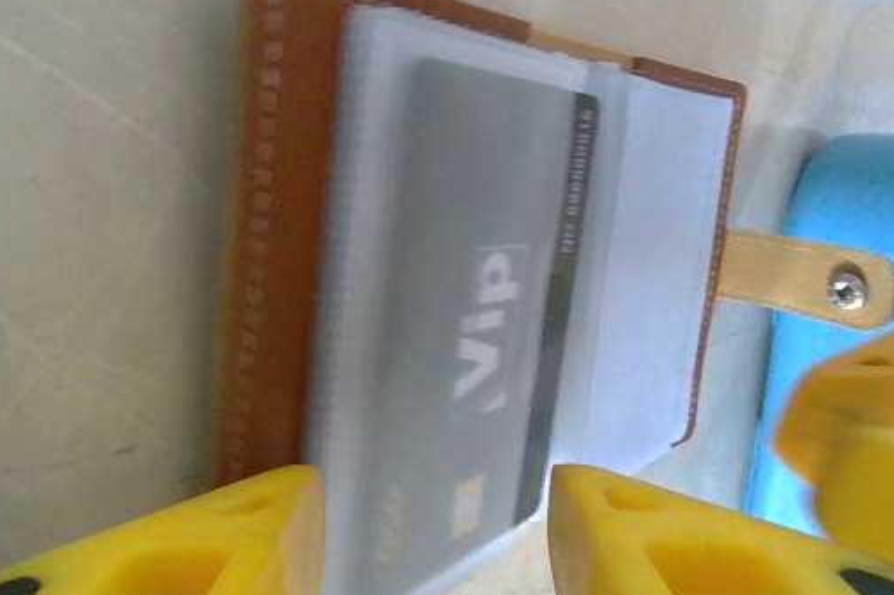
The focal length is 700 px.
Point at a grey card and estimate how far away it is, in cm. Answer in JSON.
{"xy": [494, 159], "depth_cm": 11.2}
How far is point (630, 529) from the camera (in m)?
0.07
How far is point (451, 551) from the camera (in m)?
0.12
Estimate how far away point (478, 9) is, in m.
0.12
